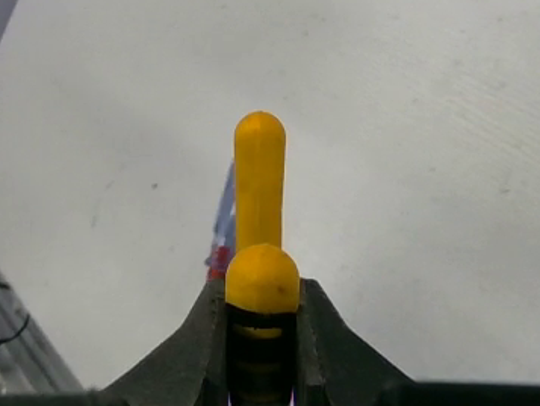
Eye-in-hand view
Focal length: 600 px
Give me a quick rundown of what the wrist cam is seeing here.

The camera looks down on a mostly bare, off-white surface with a few small specks and scuffs. Yellow gripper fingers with a dark mount stick up from the bottom center, partly hiding a slim bluish item with a red part behind them. A metallic strip and a dark thin cable-like line show at the lower left edge.

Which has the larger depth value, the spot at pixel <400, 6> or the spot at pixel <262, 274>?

That would be the spot at pixel <400, 6>.

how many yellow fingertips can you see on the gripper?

Two

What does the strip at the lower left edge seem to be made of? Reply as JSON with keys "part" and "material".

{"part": "strip at lower left edge", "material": "metal, likely aluminum"}

